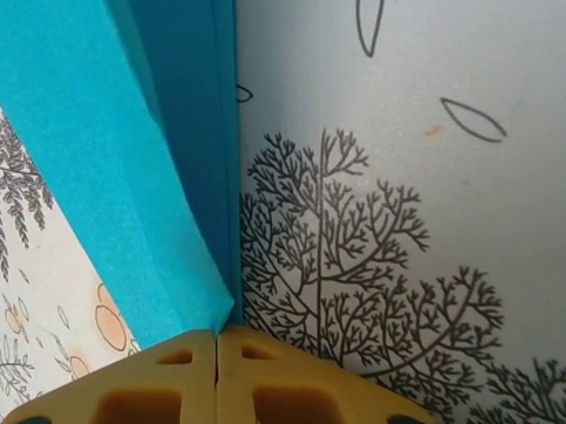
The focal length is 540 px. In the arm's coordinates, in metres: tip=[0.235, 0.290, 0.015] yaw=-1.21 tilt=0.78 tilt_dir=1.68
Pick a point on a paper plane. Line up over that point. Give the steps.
Paper plane: at (77, 36)
Spot straight below the gripper: (226, 349)
Gap right in the image ≈ -0.029 m
Gap up in the image ≈ 0.054 m
Image right, in the arm's axes = (cos(yaw), sin(yaw)) = (cos(-1.21), sin(-1.21)) = (0.353, -0.936)
Image up, in the arm's axes = (-sin(yaw), cos(yaw)) = (0.936, 0.353)
Move = gap right × image right + gap up × image up = -0.029 × (0.353, -0.936) + 0.054 × (0.936, 0.353) = (0.040, 0.046) m
Goal = tip + move = (0.235, 0.290) + (0.040, 0.046) = (0.275, 0.336) m
Distance to move = √(0.040² + 0.046²) = 0.061 m
Lined up to begin with (within 0.02 m)? 0.061 ≥ 0.02, so no
